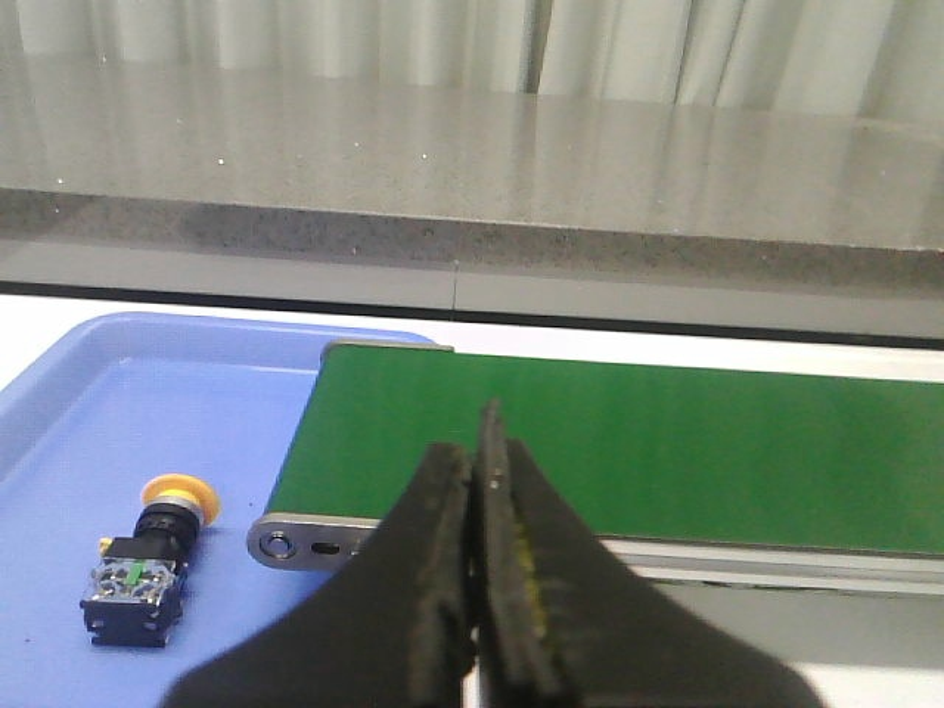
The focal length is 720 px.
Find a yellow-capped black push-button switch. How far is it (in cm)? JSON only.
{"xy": [145, 559], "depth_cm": 33.1}
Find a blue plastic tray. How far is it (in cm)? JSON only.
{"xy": [89, 415], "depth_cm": 47.0}
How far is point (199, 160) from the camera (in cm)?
66.9
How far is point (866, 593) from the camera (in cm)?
32.7
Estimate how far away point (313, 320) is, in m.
0.61
